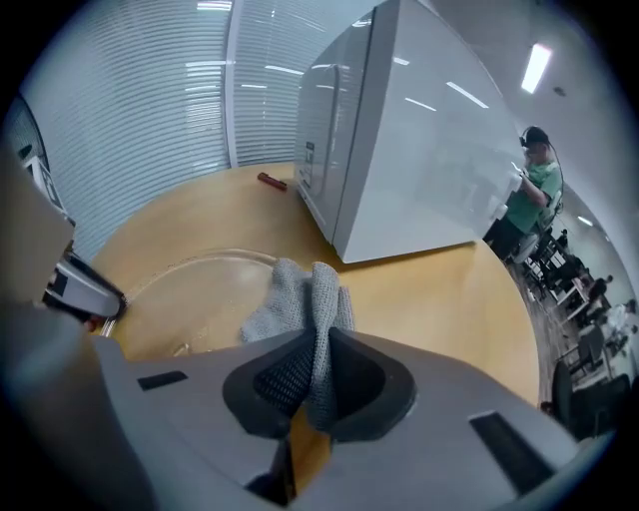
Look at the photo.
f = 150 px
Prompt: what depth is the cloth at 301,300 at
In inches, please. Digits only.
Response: 4.7

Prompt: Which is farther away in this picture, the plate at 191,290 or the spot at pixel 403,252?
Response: spot at pixel 403,252

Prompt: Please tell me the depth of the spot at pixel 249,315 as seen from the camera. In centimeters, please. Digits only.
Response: 12.2

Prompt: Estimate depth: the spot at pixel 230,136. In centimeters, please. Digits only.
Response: 46.4

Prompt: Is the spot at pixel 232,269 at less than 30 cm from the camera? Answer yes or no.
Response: yes

